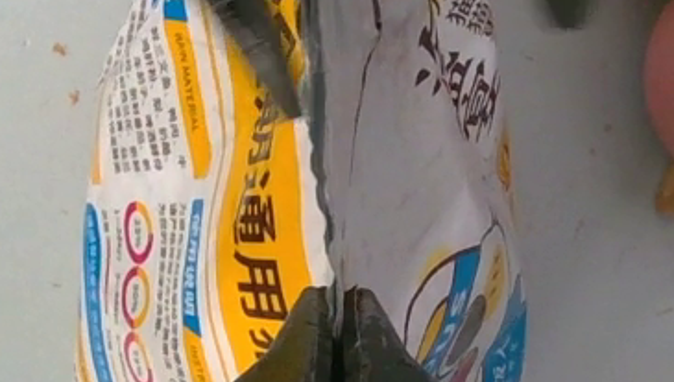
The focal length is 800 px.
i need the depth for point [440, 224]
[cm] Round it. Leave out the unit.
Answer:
18
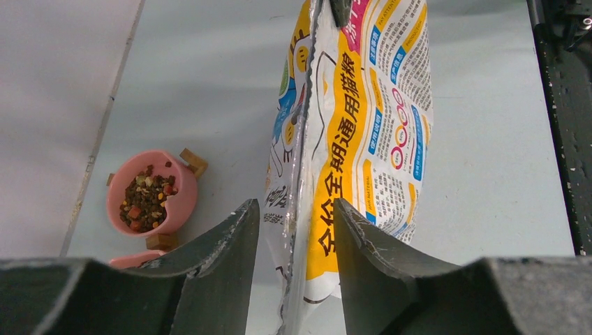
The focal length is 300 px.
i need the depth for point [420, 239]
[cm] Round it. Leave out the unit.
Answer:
37
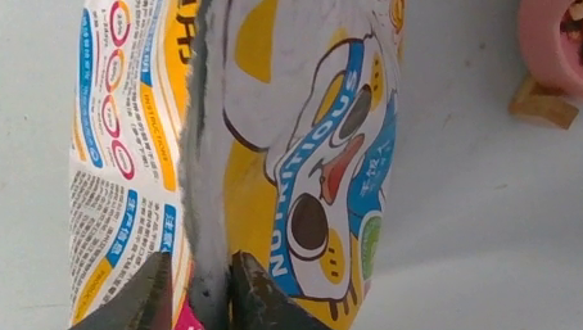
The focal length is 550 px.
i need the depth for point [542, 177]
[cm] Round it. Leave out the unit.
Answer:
45
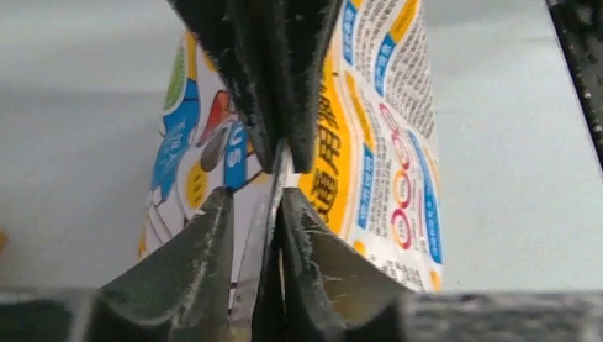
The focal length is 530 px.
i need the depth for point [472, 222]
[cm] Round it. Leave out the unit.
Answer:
42
